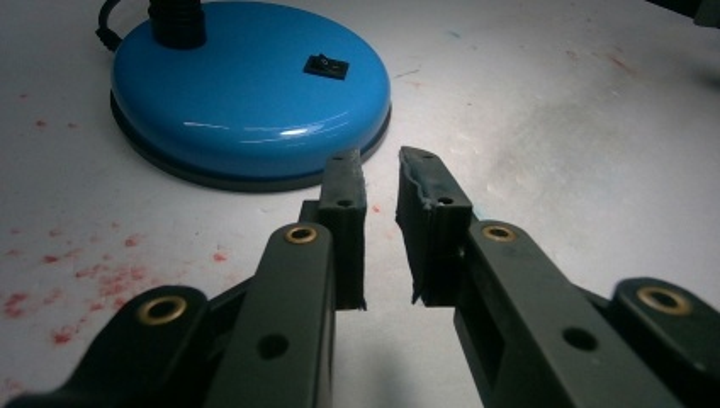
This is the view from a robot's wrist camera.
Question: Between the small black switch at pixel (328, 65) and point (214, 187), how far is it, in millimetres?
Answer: 86 mm.

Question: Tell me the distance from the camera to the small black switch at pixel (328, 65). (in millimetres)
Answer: 191 mm.

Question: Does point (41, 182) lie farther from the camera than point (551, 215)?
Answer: No.

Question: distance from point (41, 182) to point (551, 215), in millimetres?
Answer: 228 mm.

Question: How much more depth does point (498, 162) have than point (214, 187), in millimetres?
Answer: 44 mm.

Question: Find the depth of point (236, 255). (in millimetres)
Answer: 143 mm.

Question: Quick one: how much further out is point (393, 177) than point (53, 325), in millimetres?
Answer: 67 mm.

